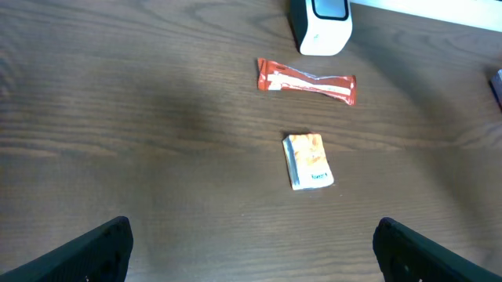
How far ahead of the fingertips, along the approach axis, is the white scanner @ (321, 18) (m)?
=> around 0.378 meters
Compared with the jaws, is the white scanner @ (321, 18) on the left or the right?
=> right
